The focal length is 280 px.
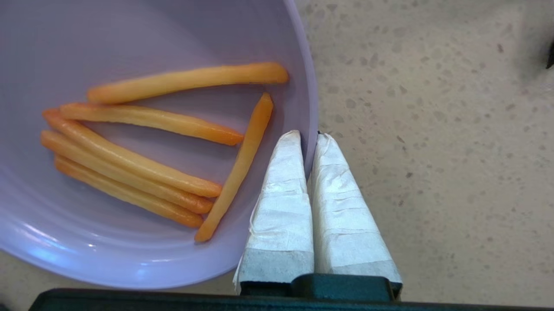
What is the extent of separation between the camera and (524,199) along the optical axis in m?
0.149

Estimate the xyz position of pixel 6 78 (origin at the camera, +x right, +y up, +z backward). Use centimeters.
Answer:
(-13.4, 3.9, -13.6)

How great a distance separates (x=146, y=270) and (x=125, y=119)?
0.095 metres

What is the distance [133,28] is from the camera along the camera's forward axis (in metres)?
0.125

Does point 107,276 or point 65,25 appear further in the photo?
point 107,276

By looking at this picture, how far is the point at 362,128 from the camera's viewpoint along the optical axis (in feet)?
0.457

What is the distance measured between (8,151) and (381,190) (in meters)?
0.210

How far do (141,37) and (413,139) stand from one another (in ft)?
0.458

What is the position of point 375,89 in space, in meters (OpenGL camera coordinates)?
(0.046, 0.032, -0.131)

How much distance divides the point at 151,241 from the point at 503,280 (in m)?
0.225

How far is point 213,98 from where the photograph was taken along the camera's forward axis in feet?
0.446

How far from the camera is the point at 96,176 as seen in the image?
0.157 m

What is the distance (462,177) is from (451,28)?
76mm

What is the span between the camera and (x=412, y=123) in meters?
0.136

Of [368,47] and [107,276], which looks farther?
[107,276]

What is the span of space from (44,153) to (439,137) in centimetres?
21.4

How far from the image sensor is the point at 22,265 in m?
0.193

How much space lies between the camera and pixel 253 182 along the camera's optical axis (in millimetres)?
148

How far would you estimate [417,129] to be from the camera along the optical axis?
0.138m

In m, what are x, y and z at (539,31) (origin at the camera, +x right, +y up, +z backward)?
(0.110, 0.053, -0.116)
